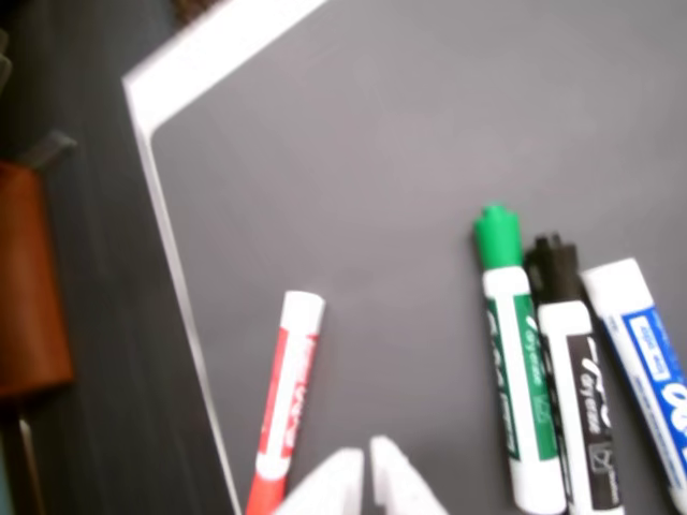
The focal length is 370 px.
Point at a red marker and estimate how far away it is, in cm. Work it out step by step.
Position in the image: (284, 402)
Edge pixels: (266, 401), (303, 408)
Size in the image = √((303 − 266)² + (408 − 401)²) = 38 px
True size ≈ 1.9 cm
Distance = focal length × true size / size in the image = 370 × 1.9 / 38 = 18.5 cm
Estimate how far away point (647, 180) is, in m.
0.157
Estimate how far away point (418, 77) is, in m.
0.202
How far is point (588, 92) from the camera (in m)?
0.170
